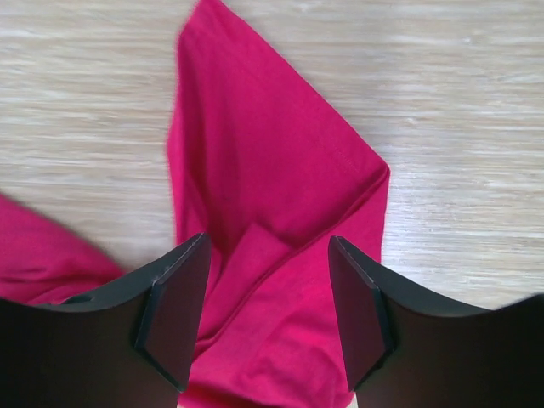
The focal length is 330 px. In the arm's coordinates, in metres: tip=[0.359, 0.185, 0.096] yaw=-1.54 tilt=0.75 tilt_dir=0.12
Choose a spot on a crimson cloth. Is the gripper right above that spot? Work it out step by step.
Crimson cloth: at (273, 173)
Spot straight below the gripper: (278, 215)
Error right in the image ≈ -0.004 m
Error up in the image ≈ 0.028 m
Image right, in the arm's axes = (cos(yaw), sin(yaw)) = (cos(-1.54), sin(-1.54)) = (0.031, -1.000)
Image up, in the arm's axes = (-sin(yaw), cos(yaw)) = (1.000, 0.031)
Move = error right · image right + error up · image up = -0.004 · (0.031, -1.000) + 0.028 · (1.000, 0.031) = (0.028, 0.005) m
New position = tip + move = (0.359, 0.185) + (0.028, 0.005) = (0.387, 0.190) m
Distance to move = √(0.028² + 0.005²) = 0.028 m
Lined up (within 0.02 m)? 0.028 ≥ 0.02, so no
